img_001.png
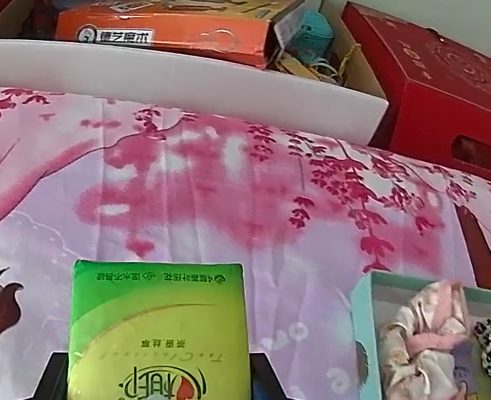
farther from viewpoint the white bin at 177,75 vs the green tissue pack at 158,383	The white bin.
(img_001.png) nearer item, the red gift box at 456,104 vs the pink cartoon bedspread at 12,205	The pink cartoon bedspread.
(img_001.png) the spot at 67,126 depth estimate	13.0 inches.
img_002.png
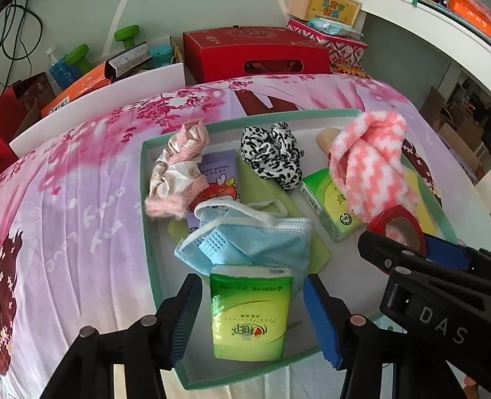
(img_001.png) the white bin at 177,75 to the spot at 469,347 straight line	12.8 inches.
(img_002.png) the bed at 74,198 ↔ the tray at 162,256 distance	5.9 inches.
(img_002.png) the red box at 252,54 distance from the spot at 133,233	16.9 inches.
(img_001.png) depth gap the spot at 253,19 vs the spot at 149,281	10.6 inches.
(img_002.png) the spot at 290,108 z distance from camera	12.0 inches.
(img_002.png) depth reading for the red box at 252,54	15.9 inches.
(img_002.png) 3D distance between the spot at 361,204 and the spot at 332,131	5.3 inches.
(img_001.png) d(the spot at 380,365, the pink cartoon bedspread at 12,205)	9.9 inches.
